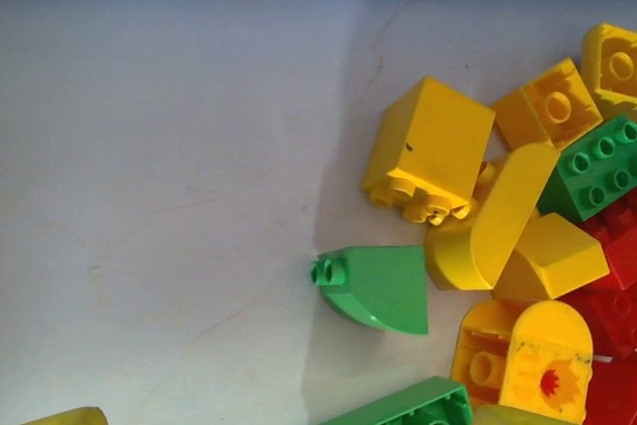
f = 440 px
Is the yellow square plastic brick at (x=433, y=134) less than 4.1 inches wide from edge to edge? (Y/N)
Y
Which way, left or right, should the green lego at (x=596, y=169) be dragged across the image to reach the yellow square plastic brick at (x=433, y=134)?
left
